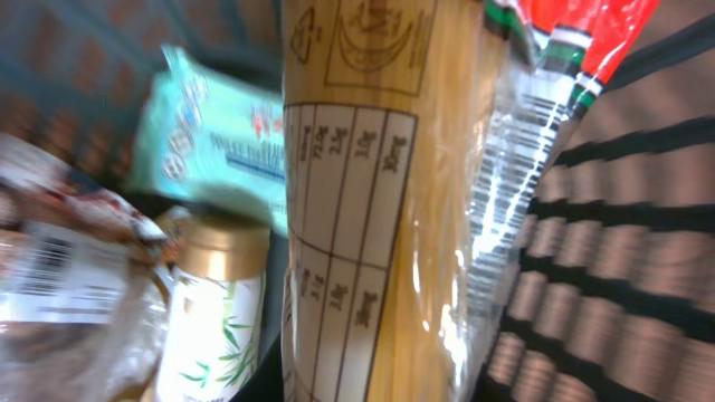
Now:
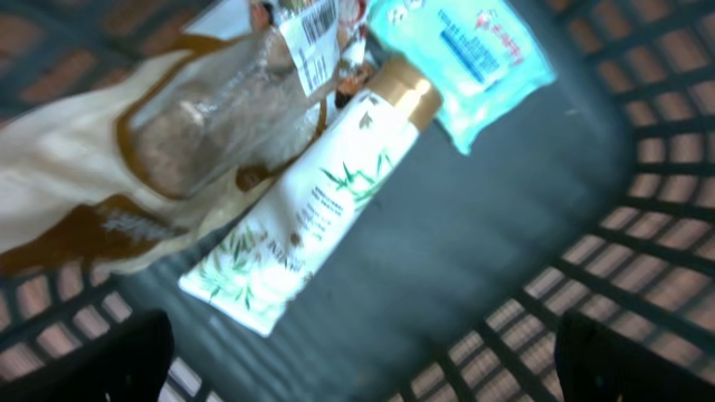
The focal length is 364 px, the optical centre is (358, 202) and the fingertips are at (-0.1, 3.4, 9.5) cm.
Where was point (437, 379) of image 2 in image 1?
out of view
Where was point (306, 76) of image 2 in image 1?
[85, 312]
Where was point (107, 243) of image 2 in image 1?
out of view
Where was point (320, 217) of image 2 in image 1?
out of view
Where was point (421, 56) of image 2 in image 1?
[223, 191]
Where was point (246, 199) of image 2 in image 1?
out of view
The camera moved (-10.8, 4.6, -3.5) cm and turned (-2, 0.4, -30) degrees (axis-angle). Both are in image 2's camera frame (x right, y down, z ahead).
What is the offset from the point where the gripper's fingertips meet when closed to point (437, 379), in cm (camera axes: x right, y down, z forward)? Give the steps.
Match in image 1: out of view, so can't triangulate
Depth by eye ~ 26.0 cm
Right of the camera = (x - centre x) * depth / focal length = (437 - 358) * 26.0 / 364 = 5.6 cm
Down from the camera = (y - centre y) * depth / focal length = (379 - 202) * 26.0 / 364 = 12.6 cm
From the fingertips = (right, down, depth) - fingertips = (5.6, 12.6, 26.0) - (-0.1, 3.4, 9.5) = (5.7, 9.2, 16.5) cm
Between the fingers? no
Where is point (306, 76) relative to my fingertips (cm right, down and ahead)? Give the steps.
Match in image 1: (85, 312)
Lens distortion: small
Corrected for the turn = (85, 312) rotated by (2, -0.4, 30) degrees = (67, 148)
Disparity in x = 67 - 306 = -239 px
Pixels from centre = 67 - 358 = -291 px
Depth = (focal length * move right - pixels from centre * move ahead) / disparity = (364 * (-10.8) - (-291) * (-3.5)) / (-239) = (-3931.2 - 1018.5) / (-239) = -4949.7 / (-239) = 20.7 cm
Right of the camera = (x - centre x) * depth / focal length = (306 - 358) * 20.7 / 364 = -3.0 cm
Down from the camera = (y - centre y) * depth / focal length = (76 - 202) * 20.7 / 364 = -7.2 cm
From the fingertips = (right, down, depth) - fingertips = (-3.0, -7.2, 20.7) - (-0.1, 3.4, 9.5) = (-2.9, -10.6, 11.2) cm
Between the fingers? no
